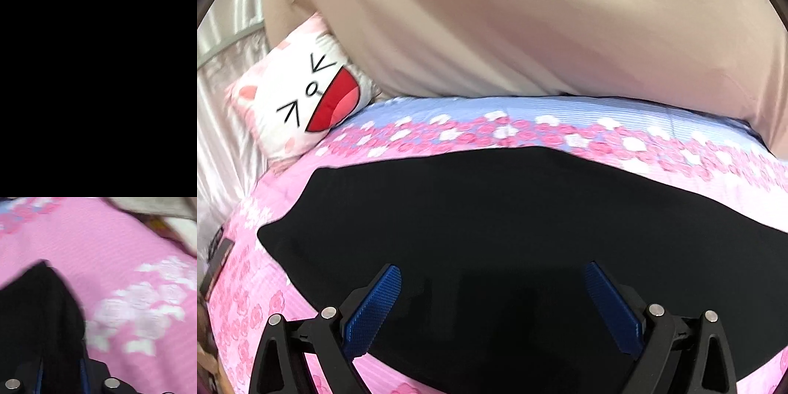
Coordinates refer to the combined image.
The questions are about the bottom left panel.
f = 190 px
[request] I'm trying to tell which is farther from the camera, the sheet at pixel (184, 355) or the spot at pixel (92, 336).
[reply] the spot at pixel (92, 336)
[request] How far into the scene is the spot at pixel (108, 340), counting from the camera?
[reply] ~5.3 inches
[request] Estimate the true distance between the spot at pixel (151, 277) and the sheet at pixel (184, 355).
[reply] ~2.8 inches
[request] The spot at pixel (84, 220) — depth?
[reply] ~9.0 inches
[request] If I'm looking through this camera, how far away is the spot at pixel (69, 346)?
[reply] ~4.4 inches
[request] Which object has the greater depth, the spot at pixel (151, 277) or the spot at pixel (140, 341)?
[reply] the spot at pixel (151, 277)
